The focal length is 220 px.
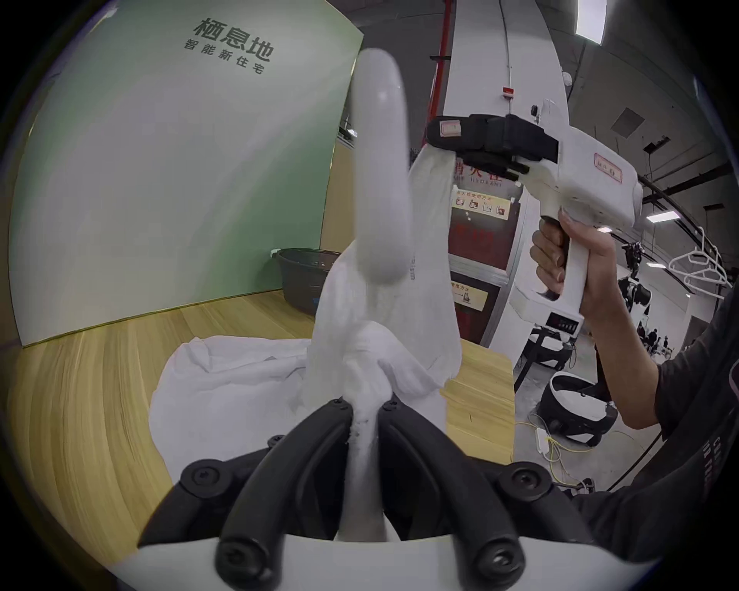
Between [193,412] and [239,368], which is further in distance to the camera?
[239,368]

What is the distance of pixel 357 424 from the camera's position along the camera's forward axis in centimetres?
8.9

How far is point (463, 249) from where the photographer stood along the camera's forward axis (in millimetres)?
1203

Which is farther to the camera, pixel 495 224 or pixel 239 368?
pixel 495 224

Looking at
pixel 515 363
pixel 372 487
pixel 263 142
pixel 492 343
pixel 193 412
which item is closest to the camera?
pixel 372 487

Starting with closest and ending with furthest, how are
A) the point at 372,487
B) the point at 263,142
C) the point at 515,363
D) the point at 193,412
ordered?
the point at 372,487 → the point at 193,412 → the point at 263,142 → the point at 515,363

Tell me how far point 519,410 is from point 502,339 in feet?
2.526

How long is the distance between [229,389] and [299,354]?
0.154 m

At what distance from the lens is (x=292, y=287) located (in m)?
0.600

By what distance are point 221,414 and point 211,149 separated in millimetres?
623

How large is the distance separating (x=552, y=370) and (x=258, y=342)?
314.1 cm

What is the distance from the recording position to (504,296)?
1.123 meters

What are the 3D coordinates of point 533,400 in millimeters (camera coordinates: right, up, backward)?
(1507, -960, -1496)

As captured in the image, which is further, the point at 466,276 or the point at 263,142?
the point at 466,276

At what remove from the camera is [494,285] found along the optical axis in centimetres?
114.3

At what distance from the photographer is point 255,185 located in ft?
1.839

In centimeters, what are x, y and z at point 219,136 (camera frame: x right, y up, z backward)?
(-41.2, 43.7, -39.6)

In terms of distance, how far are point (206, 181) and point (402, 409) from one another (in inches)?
26.16

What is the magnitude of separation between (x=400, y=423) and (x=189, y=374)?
362mm

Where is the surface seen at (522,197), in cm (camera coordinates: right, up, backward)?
(87.2, 56.1, -96.4)

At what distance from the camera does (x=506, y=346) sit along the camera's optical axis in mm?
1265

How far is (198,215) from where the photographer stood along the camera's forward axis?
0.437 meters

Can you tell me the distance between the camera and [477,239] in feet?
3.771
